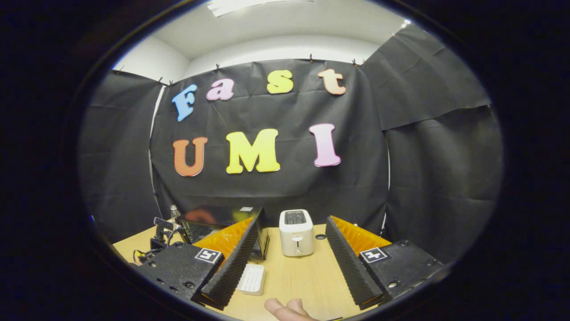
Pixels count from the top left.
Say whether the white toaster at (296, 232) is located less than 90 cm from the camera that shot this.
Yes

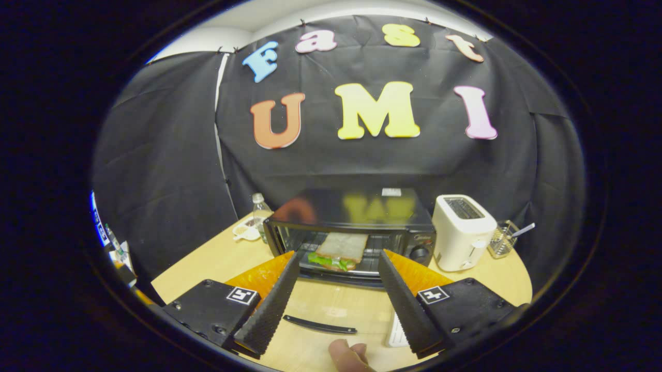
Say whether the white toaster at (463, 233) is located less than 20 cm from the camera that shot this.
No

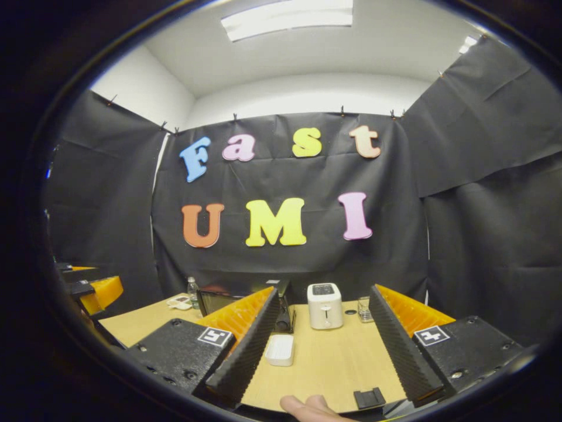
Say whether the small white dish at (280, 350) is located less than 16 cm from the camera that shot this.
No

